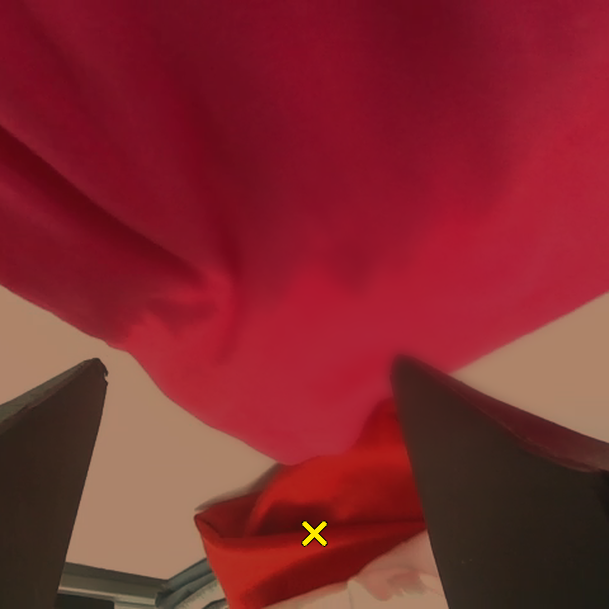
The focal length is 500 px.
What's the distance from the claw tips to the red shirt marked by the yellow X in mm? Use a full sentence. Measured from the fingertips, the red shirt marked by the yellow X is 152 millimeters away.
